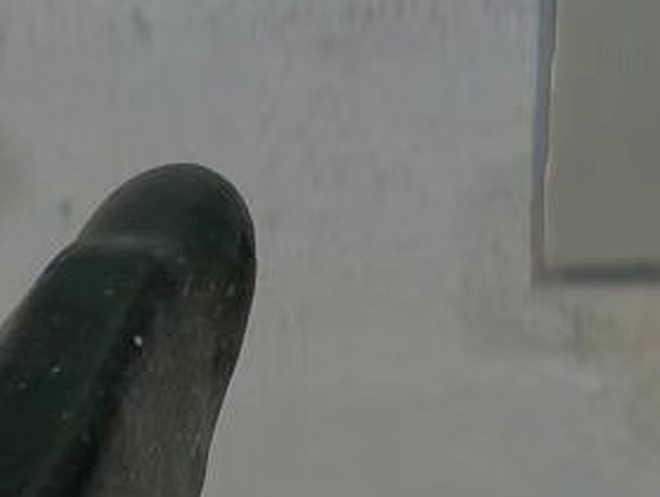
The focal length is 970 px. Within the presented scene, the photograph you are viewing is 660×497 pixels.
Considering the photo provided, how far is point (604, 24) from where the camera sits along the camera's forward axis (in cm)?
22.0

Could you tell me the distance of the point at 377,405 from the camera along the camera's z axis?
0.885ft

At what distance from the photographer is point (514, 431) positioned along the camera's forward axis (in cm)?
26.9

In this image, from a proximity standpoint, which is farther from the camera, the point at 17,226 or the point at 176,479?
the point at 17,226

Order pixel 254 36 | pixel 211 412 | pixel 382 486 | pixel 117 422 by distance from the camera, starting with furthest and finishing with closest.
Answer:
pixel 382 486 > pixel 254 36 > pixel 211 412 > pixel 117 422

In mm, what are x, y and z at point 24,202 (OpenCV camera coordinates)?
(-78, -12, 255)

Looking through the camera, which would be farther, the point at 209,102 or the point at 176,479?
the point at 209,102

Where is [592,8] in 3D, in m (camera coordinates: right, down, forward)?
(0.062, -0.057, 0.218)

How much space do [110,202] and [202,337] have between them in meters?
0.02

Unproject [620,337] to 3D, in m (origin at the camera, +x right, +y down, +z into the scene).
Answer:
(0.077, 0.024, 0.254)

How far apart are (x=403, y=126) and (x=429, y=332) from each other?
0.06m

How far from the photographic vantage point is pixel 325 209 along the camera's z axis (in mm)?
248

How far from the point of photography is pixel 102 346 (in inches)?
2.76

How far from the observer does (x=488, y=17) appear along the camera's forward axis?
223 millimetres

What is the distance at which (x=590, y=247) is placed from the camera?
9.59 inches

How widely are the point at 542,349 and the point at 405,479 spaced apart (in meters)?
0.06

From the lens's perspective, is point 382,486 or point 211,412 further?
point 382,486

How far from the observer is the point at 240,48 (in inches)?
9.17

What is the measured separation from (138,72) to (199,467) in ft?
0.54

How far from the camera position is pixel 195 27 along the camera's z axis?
23.2cm

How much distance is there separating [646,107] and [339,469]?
13.2 cm

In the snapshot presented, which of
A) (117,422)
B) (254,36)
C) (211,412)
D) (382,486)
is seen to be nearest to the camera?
(117,422)
